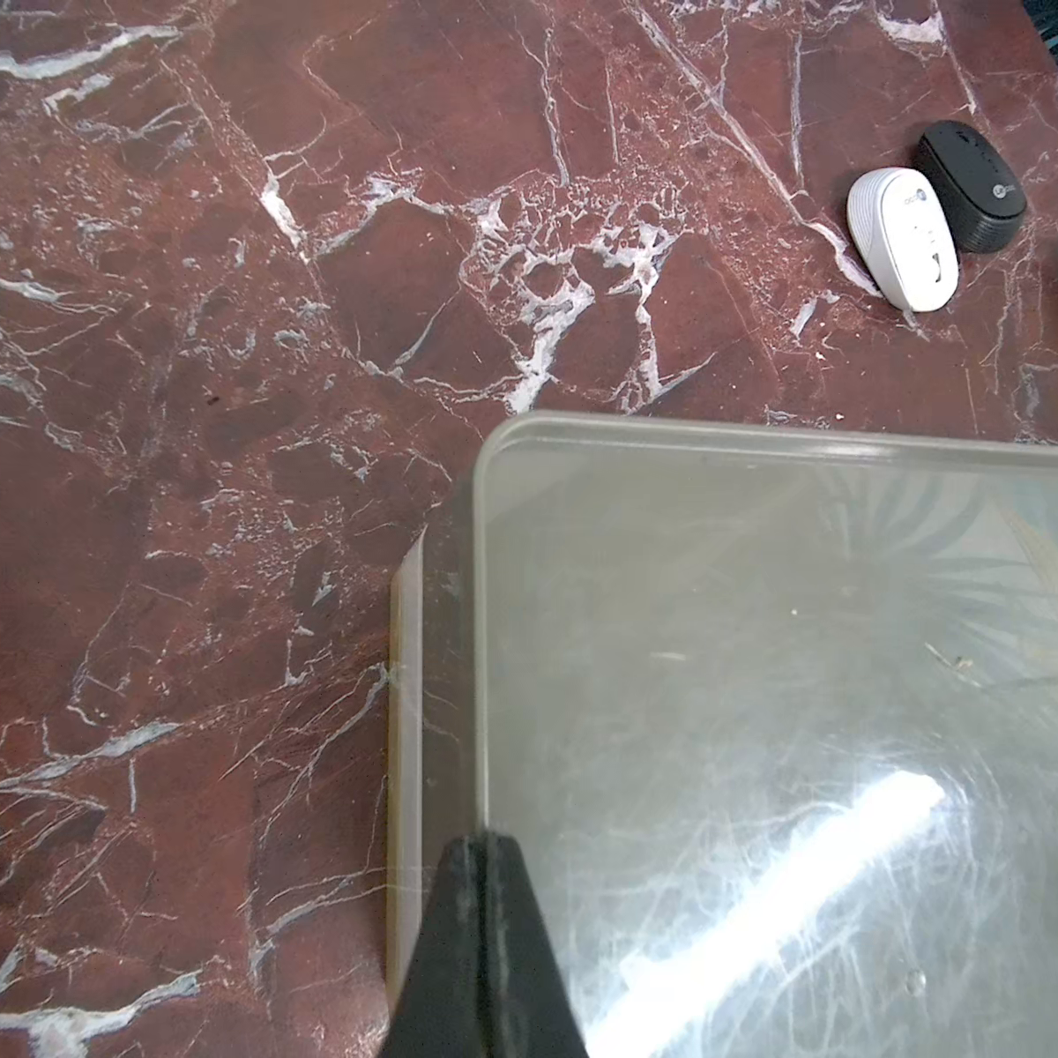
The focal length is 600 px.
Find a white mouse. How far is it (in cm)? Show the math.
Location: (895, 211)
Opposite edges: (879, 169), (926, 310)
Size in pixels = √((926 - 879)² + (310 - 169)²) = 149 px
Physical size ≈ 9.4 cm
Depth = focal length × physical size / size in pixels = 600 × 9.4 / 149 = 37.9 cm
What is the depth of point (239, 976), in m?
0.269
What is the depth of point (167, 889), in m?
0.269
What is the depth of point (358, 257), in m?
0.337
